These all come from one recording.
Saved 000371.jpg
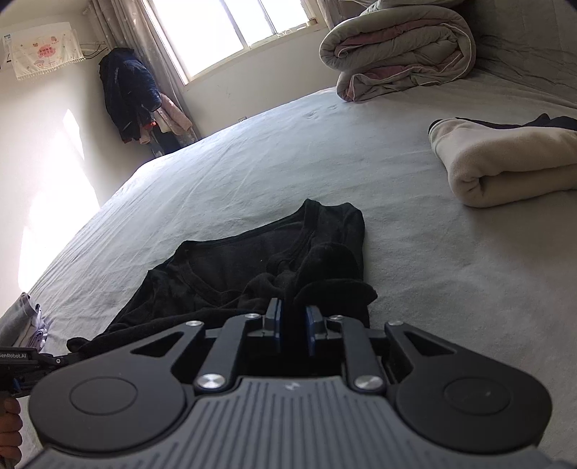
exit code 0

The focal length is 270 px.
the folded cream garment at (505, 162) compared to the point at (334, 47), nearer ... folded cream garment at (505, 162)
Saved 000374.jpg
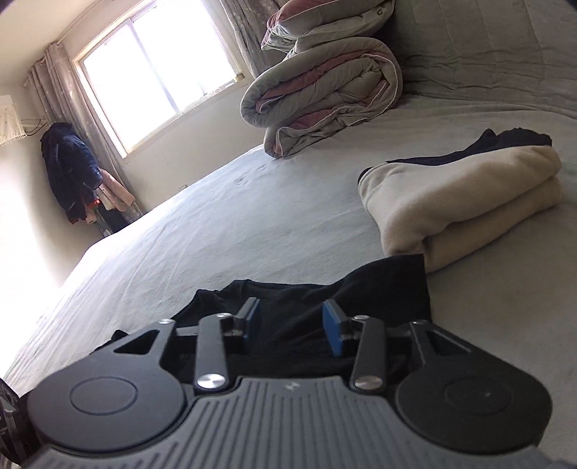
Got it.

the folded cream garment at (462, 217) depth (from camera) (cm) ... 17.8
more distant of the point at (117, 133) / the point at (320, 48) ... point at (117, 133)
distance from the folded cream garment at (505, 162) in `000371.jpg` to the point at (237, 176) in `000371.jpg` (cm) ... 51.6
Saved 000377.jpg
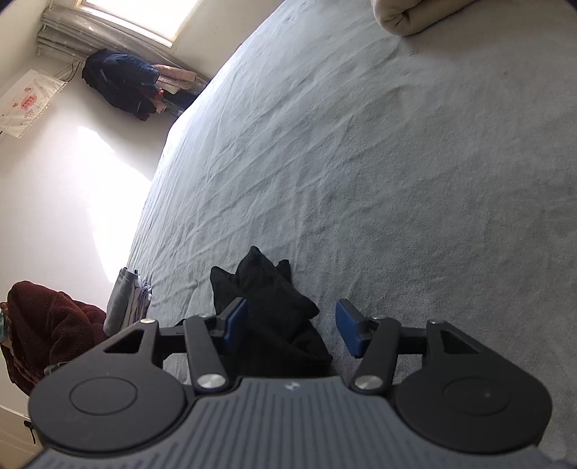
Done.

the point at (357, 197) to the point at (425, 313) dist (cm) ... 11.5
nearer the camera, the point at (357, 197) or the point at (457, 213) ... point at (457, 213)
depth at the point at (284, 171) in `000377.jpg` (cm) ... 33.1
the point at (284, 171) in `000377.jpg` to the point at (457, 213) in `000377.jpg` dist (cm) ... 22.7
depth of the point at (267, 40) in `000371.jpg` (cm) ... 188.9
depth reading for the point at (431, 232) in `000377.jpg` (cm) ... 15.9
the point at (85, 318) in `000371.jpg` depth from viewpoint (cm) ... 36.9
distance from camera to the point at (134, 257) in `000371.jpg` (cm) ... 47.4
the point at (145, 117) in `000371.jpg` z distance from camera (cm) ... 198.5
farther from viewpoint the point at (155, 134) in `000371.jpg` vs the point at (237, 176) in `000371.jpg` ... point at (155, 134) in `000371.jpg`
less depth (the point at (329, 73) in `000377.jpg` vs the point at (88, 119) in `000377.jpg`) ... point at (329, 73) in `000377.jpg`
